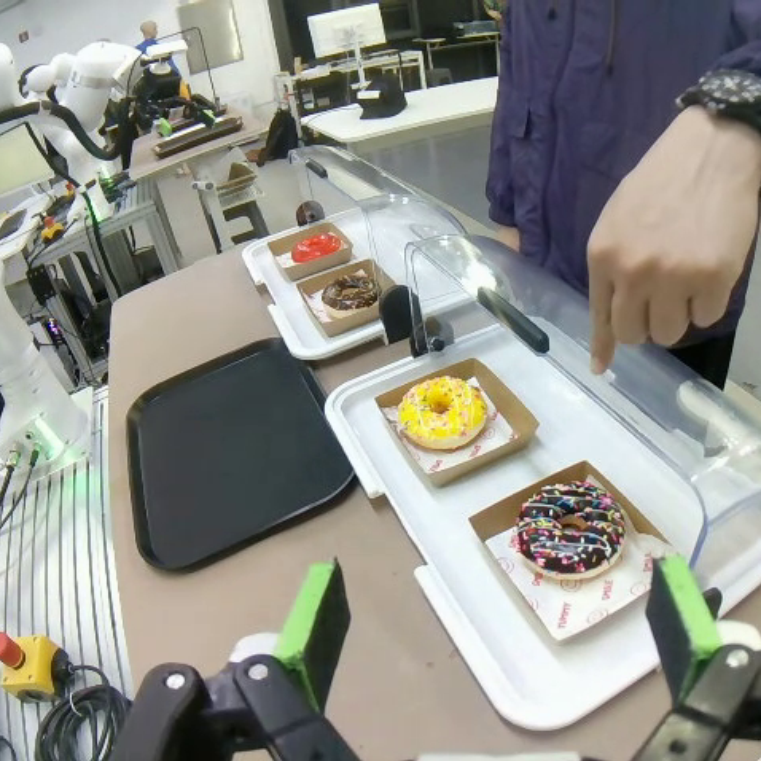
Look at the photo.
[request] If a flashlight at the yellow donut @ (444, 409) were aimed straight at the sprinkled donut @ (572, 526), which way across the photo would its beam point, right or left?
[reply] Right
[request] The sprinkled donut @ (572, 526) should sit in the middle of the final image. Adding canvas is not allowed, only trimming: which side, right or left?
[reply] Left
